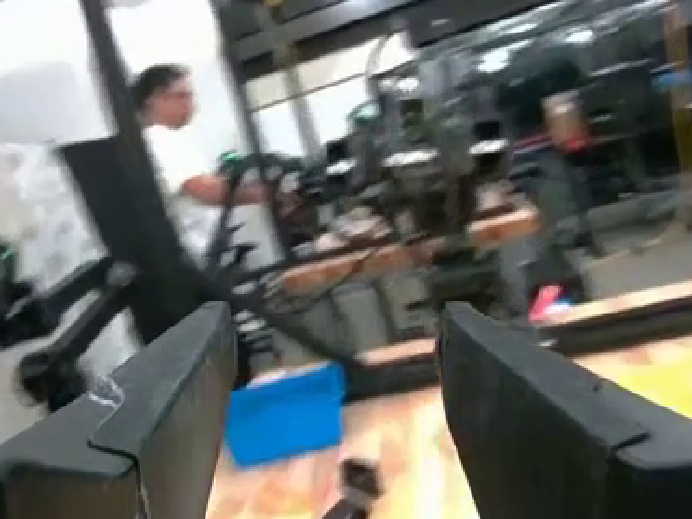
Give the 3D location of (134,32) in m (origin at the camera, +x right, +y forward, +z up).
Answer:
(-1.182, 3.224, 1.271)

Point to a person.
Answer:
(168, 121)

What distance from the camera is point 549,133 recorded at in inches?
149.65

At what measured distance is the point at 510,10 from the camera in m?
3.650

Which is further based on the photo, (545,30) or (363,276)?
(545,30)

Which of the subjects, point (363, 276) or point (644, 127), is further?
point (644, 127)

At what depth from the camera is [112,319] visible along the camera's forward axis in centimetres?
92.2

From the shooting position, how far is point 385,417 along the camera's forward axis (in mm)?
715

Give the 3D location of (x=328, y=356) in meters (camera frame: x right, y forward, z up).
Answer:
(-0.025, 0.798, -0.125)

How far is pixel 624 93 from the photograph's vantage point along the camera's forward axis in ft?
12.272

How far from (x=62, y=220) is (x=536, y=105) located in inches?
111.70

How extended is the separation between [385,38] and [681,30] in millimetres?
1721

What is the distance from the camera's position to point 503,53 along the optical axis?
370.9 centimetres

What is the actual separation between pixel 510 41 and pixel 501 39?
0.185ft

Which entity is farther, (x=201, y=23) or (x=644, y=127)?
(x=644, y=127)

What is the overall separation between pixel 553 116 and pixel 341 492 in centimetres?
360.7

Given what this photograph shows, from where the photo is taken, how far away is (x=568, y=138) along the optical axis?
12.480 feet

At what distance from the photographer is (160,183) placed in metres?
0.759
